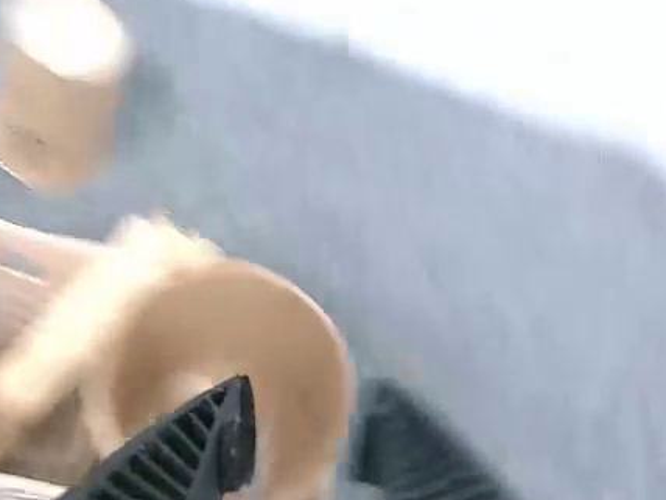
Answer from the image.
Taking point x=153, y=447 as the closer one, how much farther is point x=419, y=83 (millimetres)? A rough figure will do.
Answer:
456 millimetres
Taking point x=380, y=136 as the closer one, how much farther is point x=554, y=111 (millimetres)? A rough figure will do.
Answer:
89 millimetres
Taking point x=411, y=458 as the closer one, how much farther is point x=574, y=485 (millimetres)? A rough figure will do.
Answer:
346 millimetres
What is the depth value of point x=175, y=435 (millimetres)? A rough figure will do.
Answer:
111 millimetres
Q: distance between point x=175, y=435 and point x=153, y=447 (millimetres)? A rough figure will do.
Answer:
5 millimetres
